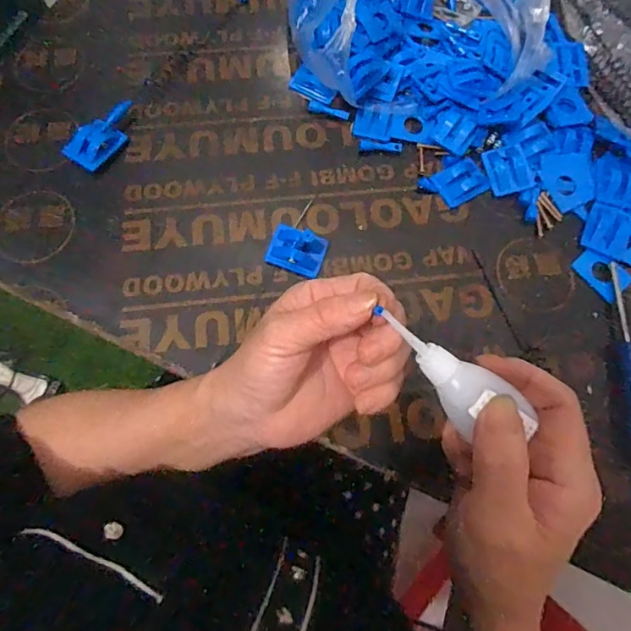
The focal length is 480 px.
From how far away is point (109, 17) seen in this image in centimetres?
43.3

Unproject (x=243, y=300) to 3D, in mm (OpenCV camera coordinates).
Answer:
(-57, -13, 382)

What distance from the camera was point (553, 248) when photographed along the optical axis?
1.340 feet

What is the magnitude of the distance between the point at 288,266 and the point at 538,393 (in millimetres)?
202

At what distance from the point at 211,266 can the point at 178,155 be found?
4.32 inches

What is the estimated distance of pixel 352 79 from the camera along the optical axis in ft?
1.327

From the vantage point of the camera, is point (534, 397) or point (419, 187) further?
point (419, 187)

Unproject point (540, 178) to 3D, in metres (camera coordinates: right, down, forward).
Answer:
(0.196, -0.121, 0.414)

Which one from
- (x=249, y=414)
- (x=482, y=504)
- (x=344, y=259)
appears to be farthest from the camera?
(x=344, y=259)

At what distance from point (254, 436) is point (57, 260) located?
0.220 metres

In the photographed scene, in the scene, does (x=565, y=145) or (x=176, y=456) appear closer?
(x=176, y=456)

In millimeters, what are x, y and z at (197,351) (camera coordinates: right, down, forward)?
(-90, 25, 375)

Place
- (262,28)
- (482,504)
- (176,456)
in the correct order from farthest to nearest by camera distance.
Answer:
(262,28) > (176,456) > (482,504)

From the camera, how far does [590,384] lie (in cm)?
38.6

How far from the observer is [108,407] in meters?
0.348

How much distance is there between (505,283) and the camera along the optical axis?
39.9cm

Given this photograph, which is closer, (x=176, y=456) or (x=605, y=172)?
(x=176, y=456)

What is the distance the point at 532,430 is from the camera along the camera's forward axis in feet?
0.840

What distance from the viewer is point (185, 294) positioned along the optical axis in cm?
38.2

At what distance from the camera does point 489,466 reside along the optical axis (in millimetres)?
246

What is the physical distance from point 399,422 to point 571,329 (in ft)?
0.518

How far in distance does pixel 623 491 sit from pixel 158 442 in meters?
0.321

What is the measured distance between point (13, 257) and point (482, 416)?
1.183 ft
